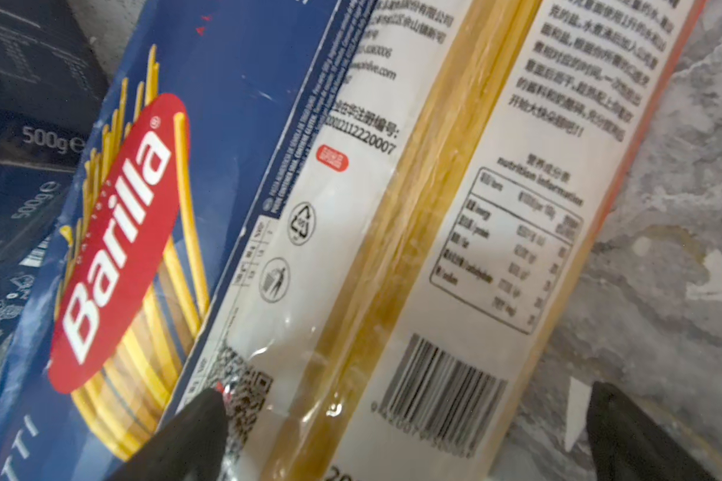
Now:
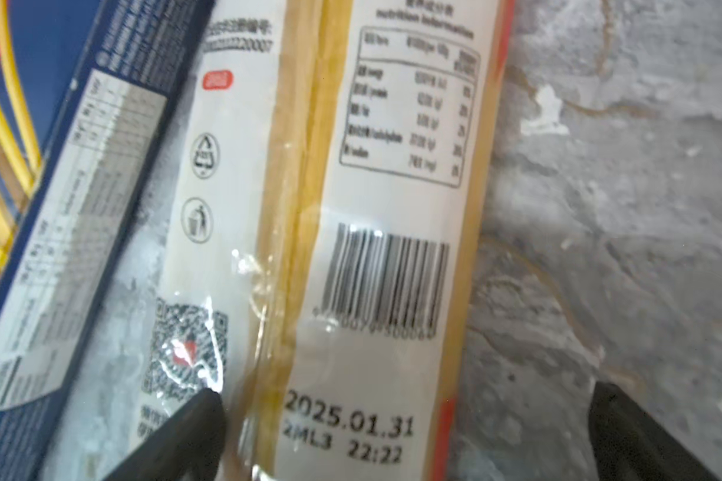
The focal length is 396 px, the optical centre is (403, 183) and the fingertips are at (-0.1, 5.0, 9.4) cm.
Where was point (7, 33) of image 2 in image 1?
[187, 184]
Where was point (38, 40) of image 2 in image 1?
[212, 187]
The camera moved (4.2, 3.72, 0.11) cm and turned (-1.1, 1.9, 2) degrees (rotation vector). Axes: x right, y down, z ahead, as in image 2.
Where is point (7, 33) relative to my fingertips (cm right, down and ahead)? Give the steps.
Match in image 1: (187, 184)
Lens distortion: small
Corrected for the turn = (187, 184) rotated by (1.1, -1.9, -2) degrees = (170, 184)
Disparity in x = 170 − 7 = 163 px
Pixels from centre = 170 − 403 = -233 px
Depth = (focal length × move right − pixels from centre × move ahead) ÷ disparity = (396 × 4.2 − (-233) × 0.11) ÷ 163 = (1663.2 − (-25.63)) ÷ 163 = 1688.83 ÷ 163 = 10.4 cm
Right of the camera ≈ -10.4 cm
Down from the camera ≈ -3.7 cm
From the fingertips = (right, down, depth) − fingertips = (-10.4, -3.7, 10.4) − (-0.1, 5.0, 9.4) = (-10.3, -8.7, 1.0) cm
Is that point where the fingertips would close? no
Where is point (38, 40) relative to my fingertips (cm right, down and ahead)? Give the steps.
Match in image 1: (212, 187)
Lens distortion: small
Corrected for the turn = (212, 187) rotated by (1.1, -1.9, -2) degrees = (196, 186)
Disparity in x = 196 − 38 = 158 px
Pixels from centre = 196 − 403 = -207 px
Depth = (focal length × move right − pixels from centre × move ahead) ÷ disparity = (396 × 4.2 − (-207) × 0.11) ÷ 158 = (1663.2 − (-22.77)) ÷ 158 = 1685.97 ÷ 158 = 10.7 cm
Right of the camera ≈ -9.9 cm
Down from the camera ≈ -3.6 cm
From the fingertips = (right, down, depth) − fingertips = (-9.9, -3.6, 10.7) − (-0.1, 5.0, 9.4) = (-9.8, -8.6, 1.3) cm
Is that point where the fingertips would close? no
